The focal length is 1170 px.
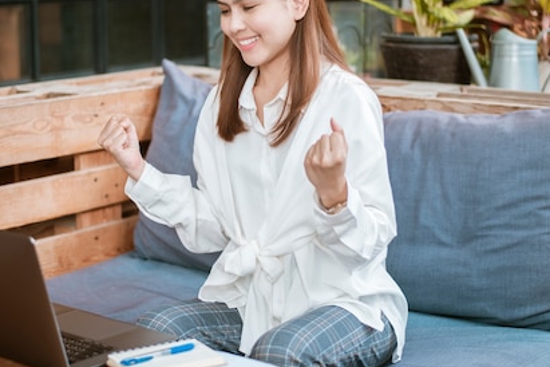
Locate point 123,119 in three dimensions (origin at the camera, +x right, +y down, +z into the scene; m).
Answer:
(-0.26, -0.11, 2.02)

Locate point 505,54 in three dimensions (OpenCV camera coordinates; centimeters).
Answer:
(53, -30, 270)

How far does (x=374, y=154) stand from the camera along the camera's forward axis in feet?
6.56

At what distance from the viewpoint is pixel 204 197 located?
7.13 ft

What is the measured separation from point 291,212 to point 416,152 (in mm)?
466

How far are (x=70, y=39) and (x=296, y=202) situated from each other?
111 inches

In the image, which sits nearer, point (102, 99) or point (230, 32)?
point (230, 32)

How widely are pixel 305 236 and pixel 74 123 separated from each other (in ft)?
2.89

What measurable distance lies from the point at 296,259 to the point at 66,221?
3.15ft

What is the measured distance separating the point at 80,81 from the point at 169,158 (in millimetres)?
411

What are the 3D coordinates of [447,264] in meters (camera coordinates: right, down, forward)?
(0.34, 0.16, 2.34)

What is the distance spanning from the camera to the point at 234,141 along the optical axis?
7.13ft

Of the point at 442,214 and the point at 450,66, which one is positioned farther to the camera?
the point at 450,66

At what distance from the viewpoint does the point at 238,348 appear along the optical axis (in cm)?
213

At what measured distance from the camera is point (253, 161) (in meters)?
2.14

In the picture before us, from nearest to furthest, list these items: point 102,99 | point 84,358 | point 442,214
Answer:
point 84,358 < point 442,214 < point 102,99

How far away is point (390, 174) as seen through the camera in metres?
2.44

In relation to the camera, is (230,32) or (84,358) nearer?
(84,358)

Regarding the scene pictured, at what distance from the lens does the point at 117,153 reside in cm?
200

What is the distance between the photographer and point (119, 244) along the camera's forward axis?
293cm

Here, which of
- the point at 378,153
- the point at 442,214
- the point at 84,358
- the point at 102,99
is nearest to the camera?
the point at 84,358

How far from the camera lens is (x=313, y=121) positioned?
2.07 meters

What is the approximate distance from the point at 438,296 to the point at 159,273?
0.70 meters
